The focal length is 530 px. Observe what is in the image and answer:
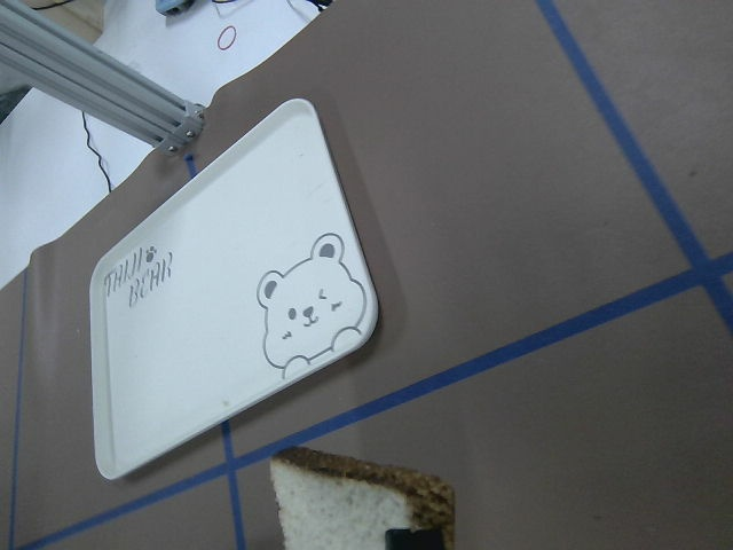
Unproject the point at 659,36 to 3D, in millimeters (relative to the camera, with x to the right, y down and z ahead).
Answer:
(193, -156, 347)

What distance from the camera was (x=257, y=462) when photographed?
0.450 meters

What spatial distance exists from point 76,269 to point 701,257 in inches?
28.65

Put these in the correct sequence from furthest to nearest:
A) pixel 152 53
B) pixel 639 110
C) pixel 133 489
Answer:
1. pixel 152 53
2. pixel 133 489
3. pixel 639 110

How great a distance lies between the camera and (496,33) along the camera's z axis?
42.3 cm

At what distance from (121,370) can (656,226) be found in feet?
1.809

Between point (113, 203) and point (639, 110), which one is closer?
point (639, 110)

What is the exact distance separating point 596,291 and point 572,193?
7.0 centimetres

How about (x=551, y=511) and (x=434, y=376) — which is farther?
(x=434, y=376)

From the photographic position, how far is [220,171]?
1.901 feet

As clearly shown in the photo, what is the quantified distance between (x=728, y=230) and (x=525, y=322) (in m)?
0.126

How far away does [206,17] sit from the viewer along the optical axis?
918mm

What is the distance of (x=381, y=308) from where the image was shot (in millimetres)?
417

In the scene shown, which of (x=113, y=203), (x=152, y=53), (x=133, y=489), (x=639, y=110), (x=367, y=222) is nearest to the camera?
(x=639, y=110)

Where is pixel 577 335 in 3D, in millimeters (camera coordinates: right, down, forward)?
(131, 39, 329)

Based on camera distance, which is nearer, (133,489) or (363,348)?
(363,348)

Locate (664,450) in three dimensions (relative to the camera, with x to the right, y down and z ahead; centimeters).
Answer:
(16.3, 9.7, 28.8)

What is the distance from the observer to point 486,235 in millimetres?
382

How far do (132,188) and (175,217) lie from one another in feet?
0.417

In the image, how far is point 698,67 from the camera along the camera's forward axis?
32.8 centimetres

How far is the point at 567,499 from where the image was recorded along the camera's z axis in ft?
1.013

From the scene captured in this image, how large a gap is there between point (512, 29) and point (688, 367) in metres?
0.281

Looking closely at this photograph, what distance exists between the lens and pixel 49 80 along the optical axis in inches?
19.81
